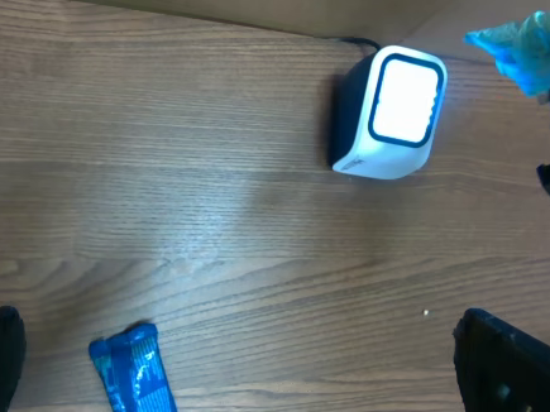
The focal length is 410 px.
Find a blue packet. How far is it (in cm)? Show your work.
Location: (124, 355)
Opposite edges: (104, 381), (162, 366)
Size in the image = √((162 - 104)² + (381 - 366)²) = 60 px
Real size ≈ 5.1 cm
Depth = focal length × real size / size in the image = 410 × 5.1 / 60 = 34.9 cm
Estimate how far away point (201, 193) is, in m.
0.415
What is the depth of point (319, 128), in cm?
46.5
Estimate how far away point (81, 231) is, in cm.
37.8
